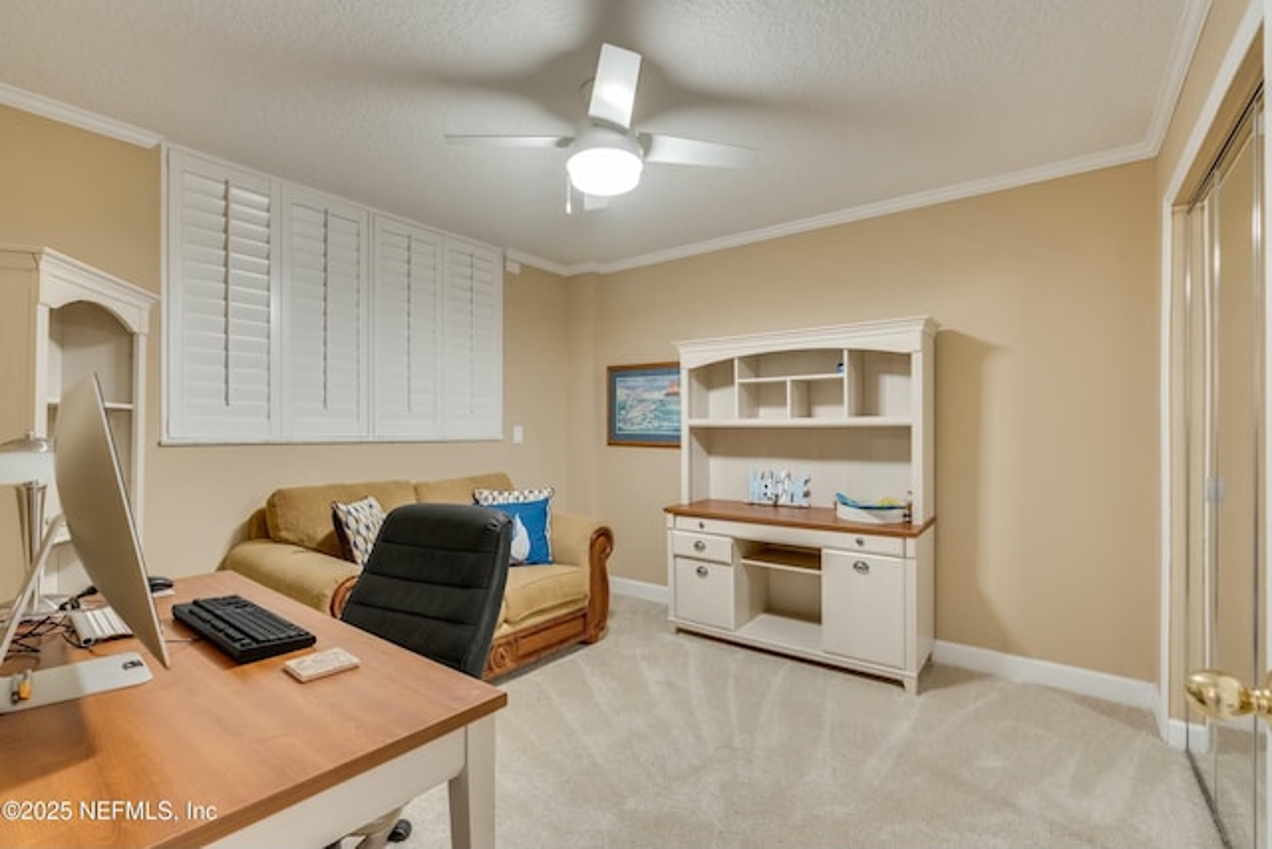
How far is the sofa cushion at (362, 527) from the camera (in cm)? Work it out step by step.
Endpoints: (360, 498), (360, 568)
True span ≈ 32.9 cm
Apparent span = 568 - 498 = 70 px
Focal length ≈ 600 px
Distance = focal length · true span / apparent span = 600 · 32.9 / 70 = 282.0 cm
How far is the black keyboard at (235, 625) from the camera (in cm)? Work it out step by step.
Endpoints: (172, 608), (316, 641)
True span ≈ 32.8 cm
Apparent span = √((316 - 172)² + (641 - 608)²) = 148 px
Distance = focal length · true span / apparent span = 600 · 32.8 / 148 = 133.0 cm
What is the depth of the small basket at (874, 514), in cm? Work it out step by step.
Endpoints: (835, 512), (904, 516)
True span ≈ 34.4 cm
Apparent span = √((904 - 835)² + (516 - 512)²) = 69 px
Distance = focal length · true span / apparent span = 600 · 34.4 / 69 = 299.1 cm
